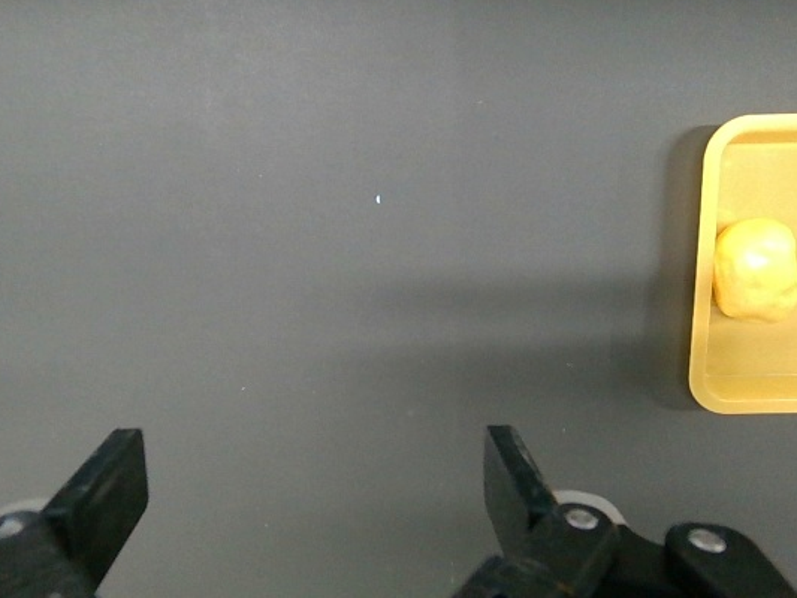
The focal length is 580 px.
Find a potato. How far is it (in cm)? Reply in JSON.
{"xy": [757, 268], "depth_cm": 47.0}
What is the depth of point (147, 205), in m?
0.526
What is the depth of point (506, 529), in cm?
13.0
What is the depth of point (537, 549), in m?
0.097
